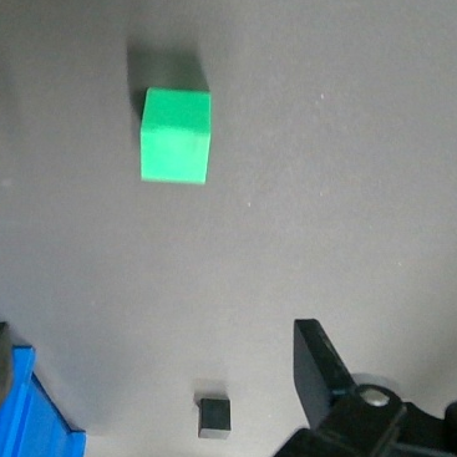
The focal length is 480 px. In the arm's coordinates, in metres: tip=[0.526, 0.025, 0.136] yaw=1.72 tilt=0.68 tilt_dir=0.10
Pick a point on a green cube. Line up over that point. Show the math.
Green cube: pixel (176, 120)
Going straight down, the gripper lands at: (170, 142)
Gap right in the picture ≈ 0.002 m
Gap up in the picture ≈ 0.009 m
Picture right, in the arm's axes = (cos(yaw), sin(yaw)) = (cos(1.72), sin(1.72)) = (-0.149, 0.989)
Picture up, in the arm's axes = (-sin(yaw), cos(yaw)) = (-0.989, -0.149)
Move = gap right × picture right + gap up × picture up = 0.002 × (-0.149, 0.989) + 0.009 × (-0.989, -0.149) = (-0.009, 0.001) m
New position = tip + move = (0.526, 0.025) + (-0.009, 0.001) = (0.517, 0.026) m
Distance to move = √((-0.009)² + 0.001²) = 0.009 m
Lined up before the move (within 0.02 m)? 0.009 < 0.02, so yes
